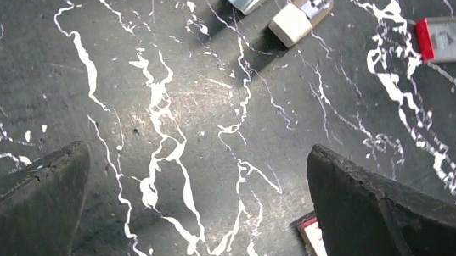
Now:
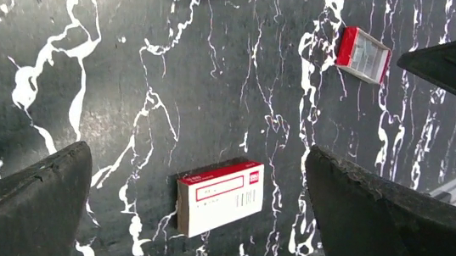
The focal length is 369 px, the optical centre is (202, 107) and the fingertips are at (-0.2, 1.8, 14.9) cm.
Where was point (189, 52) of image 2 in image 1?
[259, 119]
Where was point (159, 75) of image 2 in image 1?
[241, 147]
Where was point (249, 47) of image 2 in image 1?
[313, 90]
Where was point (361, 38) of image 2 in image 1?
[439, 25]
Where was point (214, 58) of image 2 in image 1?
[284, 114]
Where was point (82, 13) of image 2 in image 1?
[167, 128]
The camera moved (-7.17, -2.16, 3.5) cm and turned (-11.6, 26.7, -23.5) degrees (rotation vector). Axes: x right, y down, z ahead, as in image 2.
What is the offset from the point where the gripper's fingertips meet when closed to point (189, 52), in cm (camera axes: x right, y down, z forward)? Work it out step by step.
In image 1: (259, 119)
Lens distortion: small
Corrected for the turn = (259, 119) rotated by (11.6, -26.7, 23.5) degrees = (93, 30)
Disparity in x = 93 - 189 = -96 px
Pixels from centre = 93 - 202 = -109 px
Depth = (focal length * move right - pixels from centre * move ahead) / disparity = (369 * (-7.17) - (-109) * 3.5) / (-96) = (-2645.73 - (-381.5)) / (-96) = -2264.23 / (-96) = 23.6 cm
Right of the camera = (x - centre x) * depth / focal length = (189 - 202) * 23.6 / 369 = -0.8 cm
Down from the camera = (y - centre y) * depth / focal length = (52 - 107) * 23.6 / 369 = -3.5 cm
From the fingertips = (right, down, depth) - fingertips = (-0.8, -3.5, 23.6) - (-0.2, 1.8, 14.9) = (-0.6, -5.3, 8.7) cm
Would the fingertips close on that exact spot? no
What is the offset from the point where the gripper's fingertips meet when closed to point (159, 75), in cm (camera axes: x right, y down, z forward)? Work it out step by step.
In image 1: (241, 147)
Lens distortion: small
Corrected for the turn = (241, 147) rotated by (11.6, -26.7, 23.5) degrees = (63, 49)
Disparity in x = 63 - 159 = -96 px
Pixels from centre = 63 - 202 = -139 px
Depth = (focal length * move right - pixels from centre * move ahead) / disparity = (369 * (-7.17) - (-139) * 3.5) / (-96) = (-2645.73 - (-486.5)) / (-96) = -2159.23 / (-96) = 22.5 cm
Right of the camera = (x - centre x) * depth / focal length = (159 - 202) * 22.5 / 369 = -2.6 cm
Down from the camera = (y - centre y) * depth / focal length = (75 - 107) * 22.5 / 369 = -2.0 cm
From the fingertips = (right, down, depth) - fingertips = (-2.6, -2.0, 22.5) - (-0.2, 1.8, 14.9) = (-2.4, -3.8, 7.6) cm
Would the fingertips close on that exact spot? no
